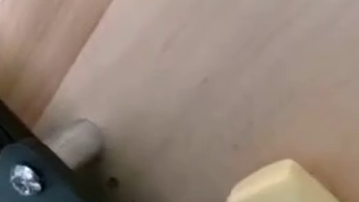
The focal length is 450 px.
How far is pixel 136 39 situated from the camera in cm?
11.3

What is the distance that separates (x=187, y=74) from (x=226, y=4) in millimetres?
19

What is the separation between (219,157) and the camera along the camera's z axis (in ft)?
0.375

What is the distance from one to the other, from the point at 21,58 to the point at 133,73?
3.8cm

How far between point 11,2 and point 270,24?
72mm

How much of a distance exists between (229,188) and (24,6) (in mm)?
74

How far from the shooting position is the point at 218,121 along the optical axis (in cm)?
11.1

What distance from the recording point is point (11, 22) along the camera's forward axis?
129 millimetres

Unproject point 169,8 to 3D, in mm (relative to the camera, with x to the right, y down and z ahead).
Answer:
(-2, -21, 106)

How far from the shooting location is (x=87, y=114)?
12.9cm

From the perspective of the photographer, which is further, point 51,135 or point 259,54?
point 51,135

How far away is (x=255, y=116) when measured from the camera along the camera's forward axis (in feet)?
0.347

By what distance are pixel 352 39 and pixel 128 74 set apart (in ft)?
0.180

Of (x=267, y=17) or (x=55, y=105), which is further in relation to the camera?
(x=55, y=105)

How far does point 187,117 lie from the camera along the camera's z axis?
0.114 m

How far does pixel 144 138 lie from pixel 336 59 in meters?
0.054

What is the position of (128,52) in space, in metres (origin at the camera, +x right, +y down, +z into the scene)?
(-0.013, -0.012, 0.115)

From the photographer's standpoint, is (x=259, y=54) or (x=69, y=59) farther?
(x=69, y=59)

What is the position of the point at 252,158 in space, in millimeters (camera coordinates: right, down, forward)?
(18, 14, 110)

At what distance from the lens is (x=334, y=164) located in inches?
3.98

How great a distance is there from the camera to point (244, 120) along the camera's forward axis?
107 mm
